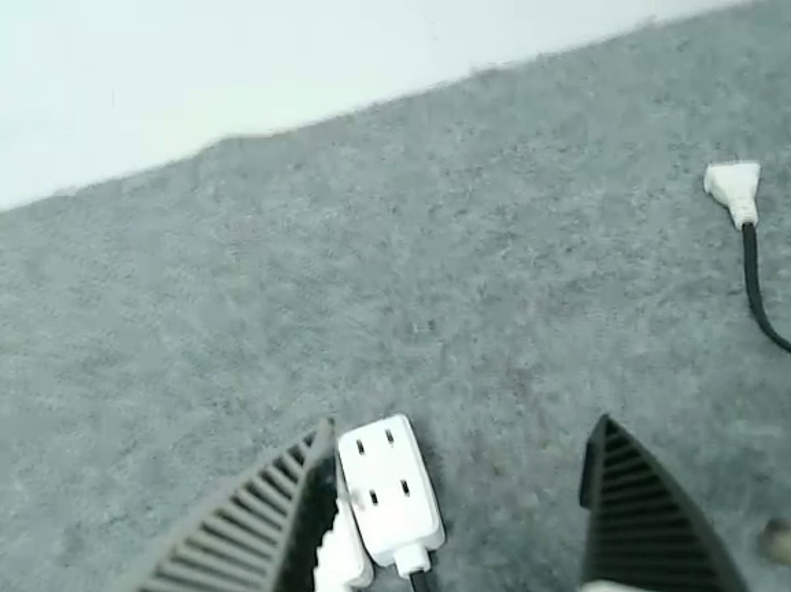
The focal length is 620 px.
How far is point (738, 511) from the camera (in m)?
0.212
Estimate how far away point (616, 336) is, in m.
0.270
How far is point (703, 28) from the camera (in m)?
0.421
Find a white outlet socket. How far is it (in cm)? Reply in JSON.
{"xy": [392, 492], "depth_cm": 22.2}
